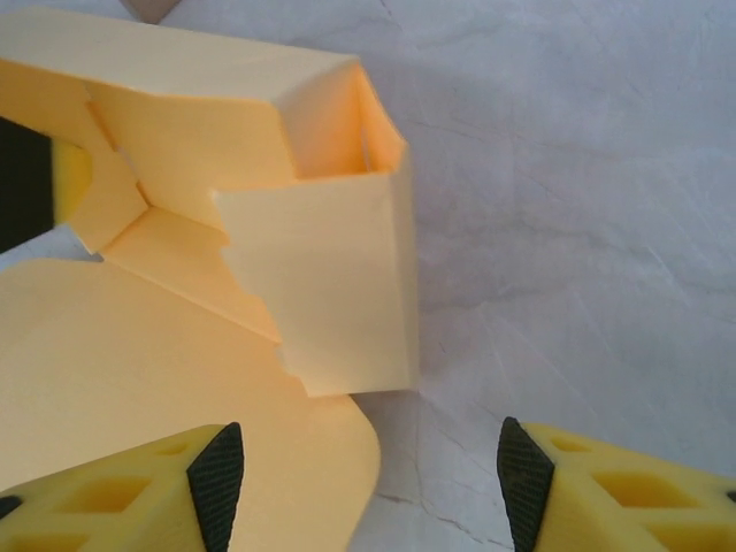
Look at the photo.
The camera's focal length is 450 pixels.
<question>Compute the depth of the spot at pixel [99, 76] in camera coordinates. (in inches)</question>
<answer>Around 4.7 in.</answer>
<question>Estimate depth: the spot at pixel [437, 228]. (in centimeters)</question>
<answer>Around 20.3 cm.</answer>
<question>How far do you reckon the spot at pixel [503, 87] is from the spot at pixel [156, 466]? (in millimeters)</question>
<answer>Around 215 mm.</answer>
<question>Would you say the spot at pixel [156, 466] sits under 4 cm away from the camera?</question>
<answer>No.</answer>
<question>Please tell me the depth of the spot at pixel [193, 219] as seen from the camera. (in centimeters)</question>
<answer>Around 23.2 cm.</answer>
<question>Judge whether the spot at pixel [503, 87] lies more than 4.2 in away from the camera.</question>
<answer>Yes.</answer>
